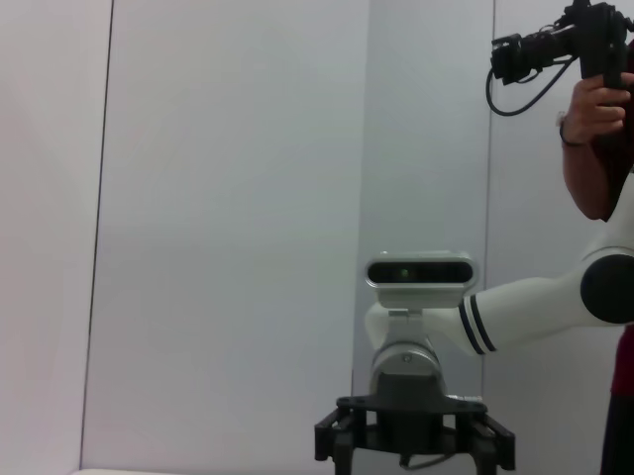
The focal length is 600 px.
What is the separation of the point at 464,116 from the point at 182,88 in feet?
2.613

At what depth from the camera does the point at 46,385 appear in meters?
0.763

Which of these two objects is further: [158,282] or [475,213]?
[475,213]

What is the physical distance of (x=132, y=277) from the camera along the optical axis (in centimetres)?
86.8

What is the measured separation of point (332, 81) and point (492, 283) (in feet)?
2.514

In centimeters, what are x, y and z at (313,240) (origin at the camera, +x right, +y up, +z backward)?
(0.4, -0.1, -86.1)

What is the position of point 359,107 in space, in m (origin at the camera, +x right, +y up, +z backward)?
(0.069, 0.191, -0.864)

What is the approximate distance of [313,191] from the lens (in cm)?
86.3

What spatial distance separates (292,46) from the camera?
0.865 m

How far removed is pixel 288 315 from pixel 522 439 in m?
0.875

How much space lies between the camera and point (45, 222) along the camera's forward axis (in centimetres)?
73.1

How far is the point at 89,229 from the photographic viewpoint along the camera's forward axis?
2.759 ft

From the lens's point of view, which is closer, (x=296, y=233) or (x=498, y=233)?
(x=296, y=233)

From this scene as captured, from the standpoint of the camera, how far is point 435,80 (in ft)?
4.745

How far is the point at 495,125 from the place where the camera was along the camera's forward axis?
144.3 cm

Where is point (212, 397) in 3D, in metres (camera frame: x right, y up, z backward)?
(-0.140, -0.224, -0.864)

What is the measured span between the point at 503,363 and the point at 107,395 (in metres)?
0.950

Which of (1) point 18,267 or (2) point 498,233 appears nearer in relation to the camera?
(1) point 18,267

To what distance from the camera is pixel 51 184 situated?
738mm

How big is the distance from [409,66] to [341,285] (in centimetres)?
78.6

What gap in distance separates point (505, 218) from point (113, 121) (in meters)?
0.941
